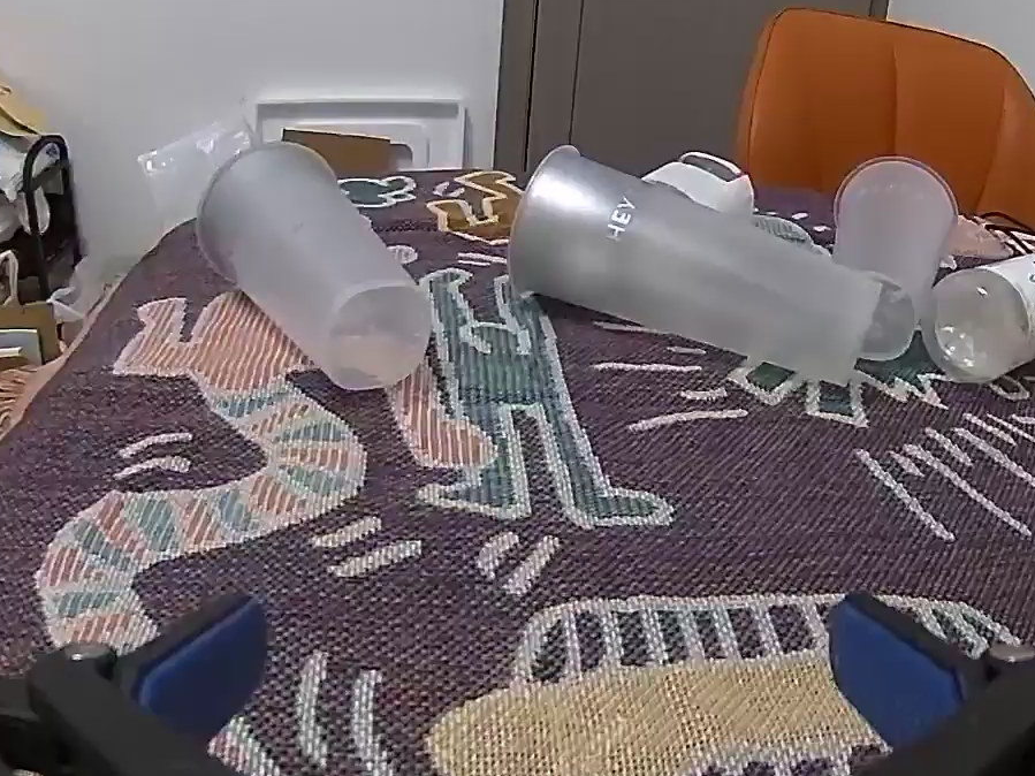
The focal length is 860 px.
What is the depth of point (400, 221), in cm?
54.6
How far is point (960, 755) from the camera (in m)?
0.065
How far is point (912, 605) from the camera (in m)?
0.283
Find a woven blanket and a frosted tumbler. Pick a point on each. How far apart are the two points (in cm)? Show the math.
Woven blanket: pixel (546, 576), depth ≈ 28.5 cm
Frosted tumbler: pixel (276, 222), depth ≈ 38.0 cm
Difference across the image ≈ 19.0 cm
Depth difference = 38.0 − 28.5 = 9.5 cm
Total distance = √(difference across the image² + depth difference²) = √(19.0² + 9.5²) = 21.2 cm
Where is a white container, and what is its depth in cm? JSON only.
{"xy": [999, 317], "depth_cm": 40.2}
